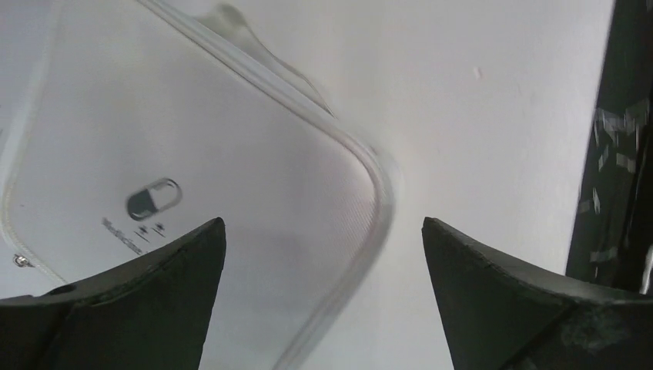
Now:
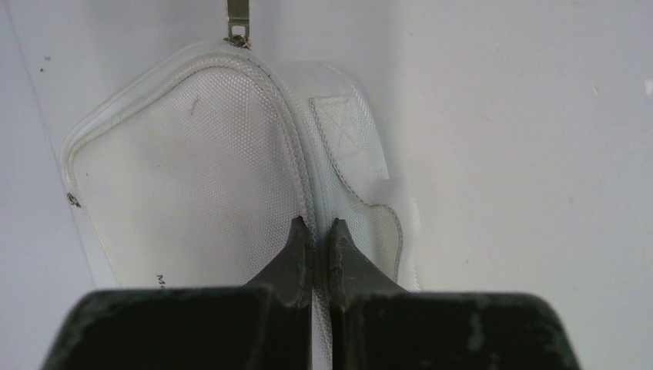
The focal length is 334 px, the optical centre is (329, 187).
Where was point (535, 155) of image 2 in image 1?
[418, 119]
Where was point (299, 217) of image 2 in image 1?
moved
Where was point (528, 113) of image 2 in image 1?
[414, 89]
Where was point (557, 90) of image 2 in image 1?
[430, 74]
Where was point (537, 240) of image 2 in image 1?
[421, 182]
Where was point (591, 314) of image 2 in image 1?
hidden
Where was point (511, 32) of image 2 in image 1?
[403, 35]
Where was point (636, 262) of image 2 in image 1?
[479, 192]
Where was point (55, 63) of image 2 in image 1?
out of view
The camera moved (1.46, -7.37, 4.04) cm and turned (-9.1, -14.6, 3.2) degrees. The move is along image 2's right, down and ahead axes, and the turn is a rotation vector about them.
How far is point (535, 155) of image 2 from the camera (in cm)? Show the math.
In image 1: (418, 119)
Lens distortion: small
Corrected for the turn = (418, 119) rotated by (9.1, 14.6, -3.2) degrees = (519, 41)
Shift in y = 41 − 155 = -114 px
Pixels from centre = 41 − 187 = -146 px
Depth = (focal length × move down − pixels from centre × move ahead) / shift = (334 × (-7.37) − (-146) × 4.04) / (-114) = (-2461.58 − (-589.84)) / (-114) = -1871.74 / (-114) = 16.4 cm
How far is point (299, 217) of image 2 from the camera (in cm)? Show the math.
In image 1: it moved, so can't triangulate
Estimated depth ≈ 14.0 cm
